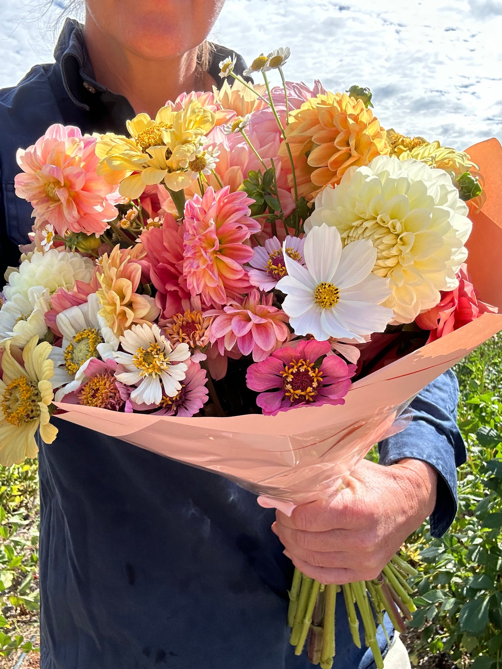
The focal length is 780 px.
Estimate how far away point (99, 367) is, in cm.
50.4
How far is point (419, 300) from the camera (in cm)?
49.9
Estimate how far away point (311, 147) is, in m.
0.52
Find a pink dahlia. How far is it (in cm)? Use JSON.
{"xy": [217, 244], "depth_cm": 48.3}
